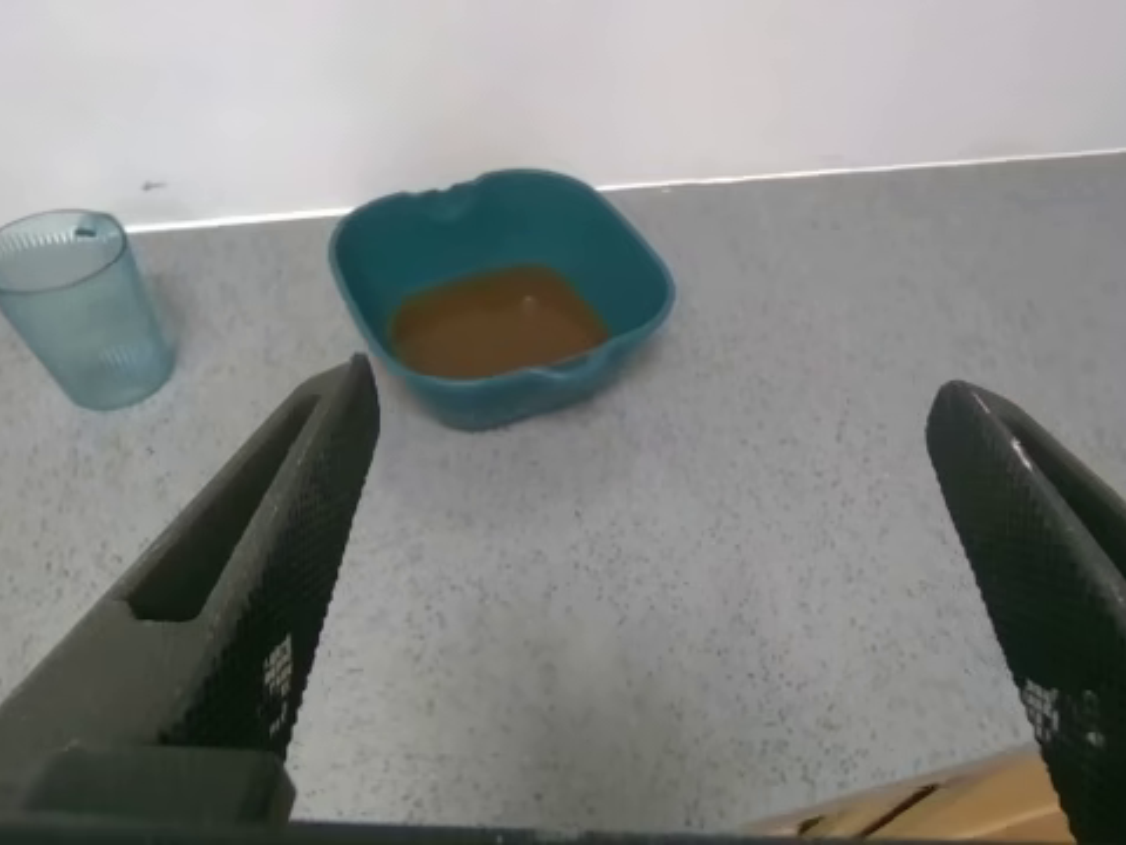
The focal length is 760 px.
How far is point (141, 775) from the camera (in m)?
0.06
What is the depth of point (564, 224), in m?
0.60
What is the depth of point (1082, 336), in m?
0.64
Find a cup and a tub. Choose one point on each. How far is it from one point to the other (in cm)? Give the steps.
Cup: at (73, 306), depth ≈ 44.8 cm
Tub: at (629, 268), depth ≈ 55.6 cm
Offset across the image ≈ 33.9 cm
Depth offset = 55.6 − 44.8 = 10.8 cm
Distance = √(offset across the image² + depth offset²) = √(33.9² + 10.8²) = 35.6 cm
